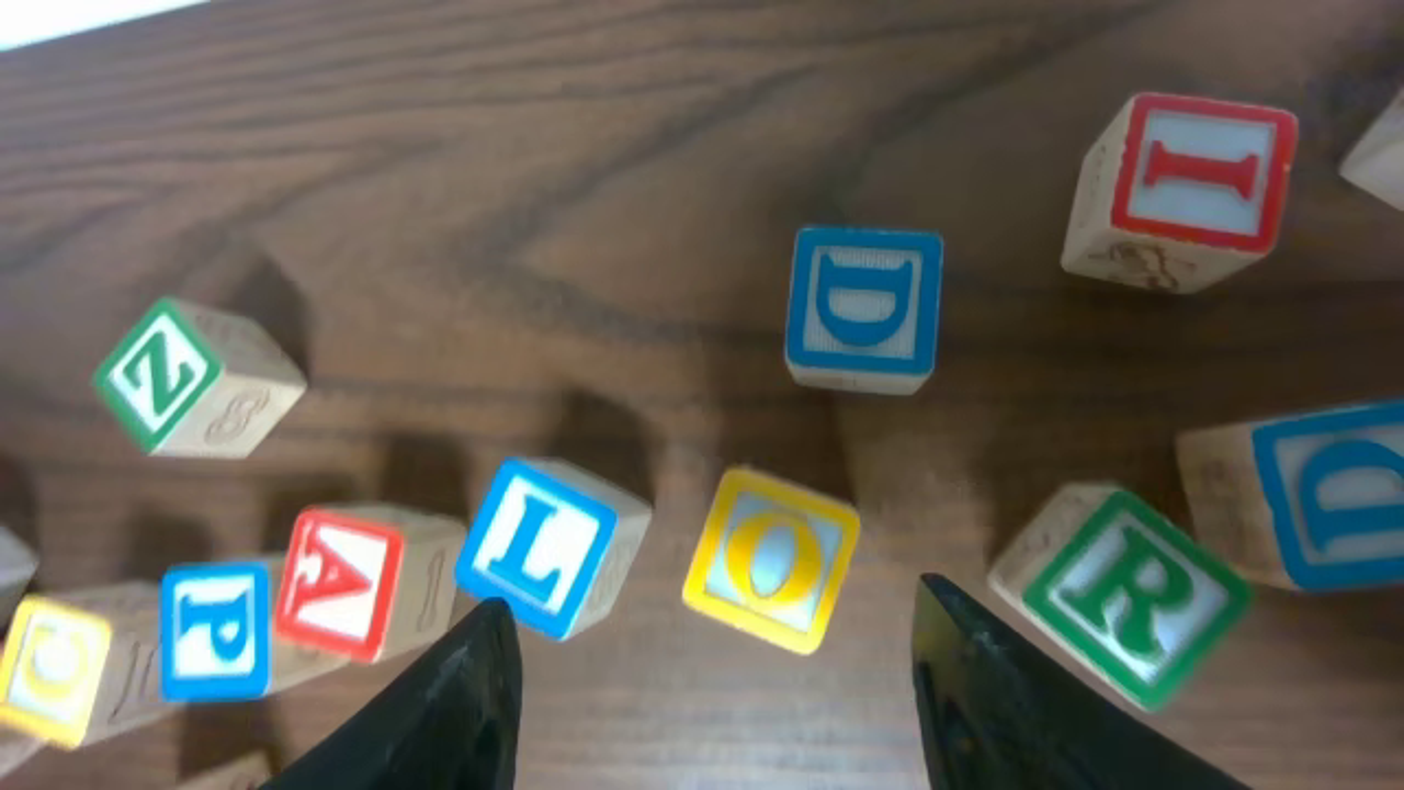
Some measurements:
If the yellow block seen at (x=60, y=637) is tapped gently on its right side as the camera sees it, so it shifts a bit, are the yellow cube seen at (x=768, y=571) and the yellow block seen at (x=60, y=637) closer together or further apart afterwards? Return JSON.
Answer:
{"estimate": "further apart"}
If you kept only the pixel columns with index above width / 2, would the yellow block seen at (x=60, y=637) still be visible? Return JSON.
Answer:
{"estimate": "no"}
